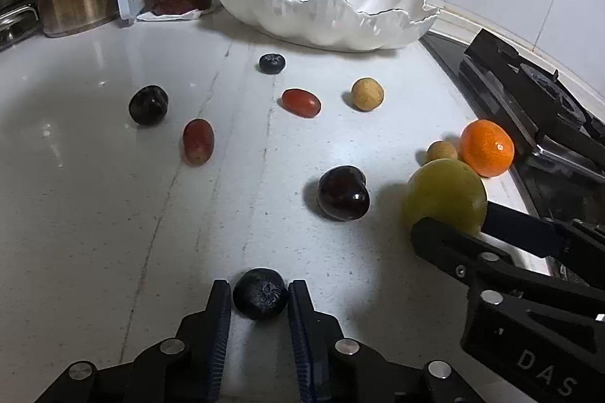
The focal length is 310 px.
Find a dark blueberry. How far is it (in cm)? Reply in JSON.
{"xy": [260, 294], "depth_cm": 11.7}
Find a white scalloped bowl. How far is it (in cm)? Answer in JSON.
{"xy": [316, 7], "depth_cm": 21.5}
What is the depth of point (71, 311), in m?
0.118
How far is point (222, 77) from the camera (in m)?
0.239
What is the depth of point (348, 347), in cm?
7.7
